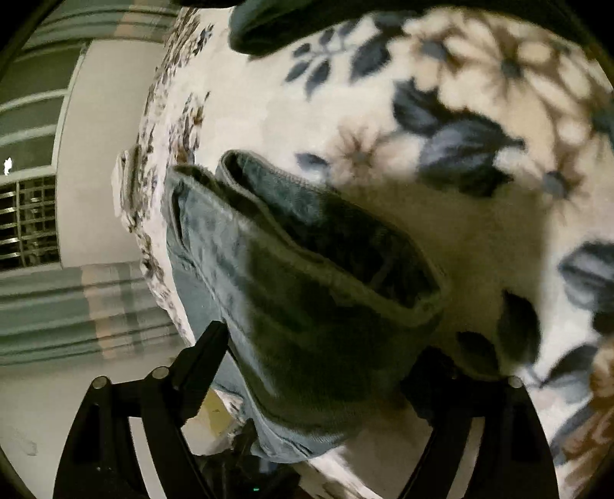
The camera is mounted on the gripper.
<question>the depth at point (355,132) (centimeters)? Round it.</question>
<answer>9</answer>
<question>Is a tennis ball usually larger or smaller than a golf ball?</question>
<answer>A tennis ball is usually larger than a golf ball.</answer>
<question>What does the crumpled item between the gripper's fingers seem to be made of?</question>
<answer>Fabric, possibly denim</answer>
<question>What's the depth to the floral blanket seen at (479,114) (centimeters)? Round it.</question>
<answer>5</answer>
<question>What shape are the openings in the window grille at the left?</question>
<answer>Roughly rectangular</answer>
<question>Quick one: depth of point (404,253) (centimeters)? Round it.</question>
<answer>8</answer>
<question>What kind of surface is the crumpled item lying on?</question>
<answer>It is lying on a pale blanket or bedspread with a flower pattern.</answer>
